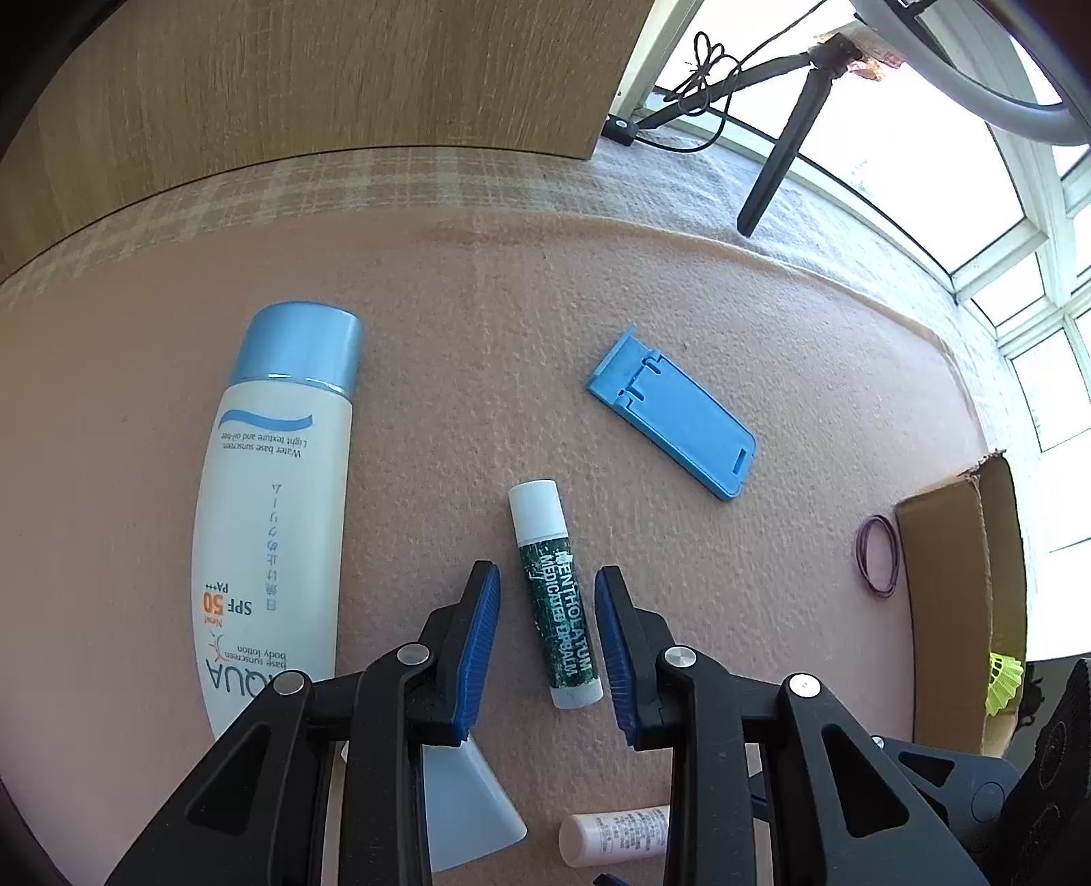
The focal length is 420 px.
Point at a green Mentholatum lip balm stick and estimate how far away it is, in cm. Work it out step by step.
Pixel: (556, 593)
Edge pixels: (532, 599), (579, 589)
Apparent size = sqrt((579 - 532)**2 + (599 - 589)**2) = 48 px
Physical size ~ 1.4 cm
Depth = focal length * physical size / apparent size = 420 * 1.4 / 48 = 12.2 cm
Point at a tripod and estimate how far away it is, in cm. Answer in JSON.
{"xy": [778, 150], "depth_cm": 19.6}
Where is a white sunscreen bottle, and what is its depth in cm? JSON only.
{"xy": [273, 518], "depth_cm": 8.9}
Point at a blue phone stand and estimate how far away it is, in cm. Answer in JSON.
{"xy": [676, 423], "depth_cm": 15.8}
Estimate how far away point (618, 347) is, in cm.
15.7
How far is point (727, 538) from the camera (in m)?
0.155
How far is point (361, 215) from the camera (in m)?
0.156
